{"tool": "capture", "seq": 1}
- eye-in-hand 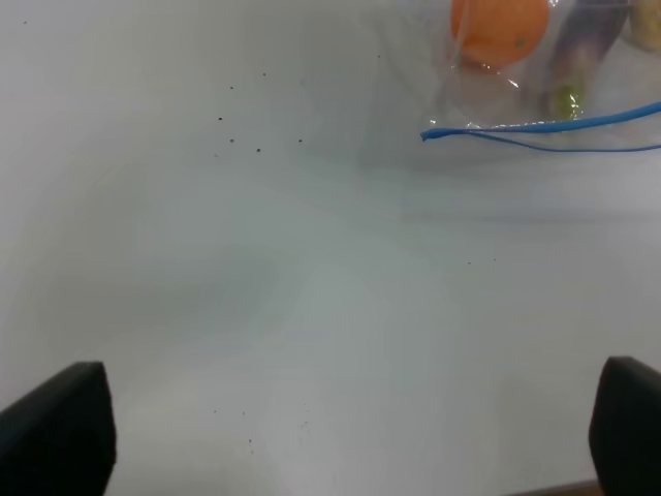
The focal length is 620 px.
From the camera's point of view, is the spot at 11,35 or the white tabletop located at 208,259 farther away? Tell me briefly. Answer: That's the spot at 11,35.
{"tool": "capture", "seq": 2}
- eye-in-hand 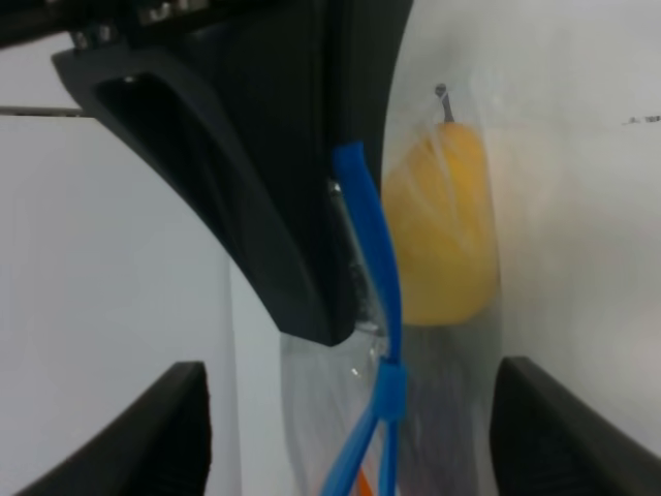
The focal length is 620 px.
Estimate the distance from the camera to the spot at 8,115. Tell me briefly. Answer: About 44.5 cm.
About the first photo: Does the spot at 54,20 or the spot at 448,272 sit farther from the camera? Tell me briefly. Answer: The spot at 54,20.
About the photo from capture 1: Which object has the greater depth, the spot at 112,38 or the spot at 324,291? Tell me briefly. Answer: The spot at 112,38, I'd say.
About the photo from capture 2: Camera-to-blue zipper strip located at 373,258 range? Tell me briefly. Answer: I'd say 11.8 cm.
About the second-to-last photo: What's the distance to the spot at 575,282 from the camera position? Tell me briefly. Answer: Roughly 33.7 cm.
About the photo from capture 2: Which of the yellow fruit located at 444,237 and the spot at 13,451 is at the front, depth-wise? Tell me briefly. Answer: Closer: the yellow fruit located at 444,237
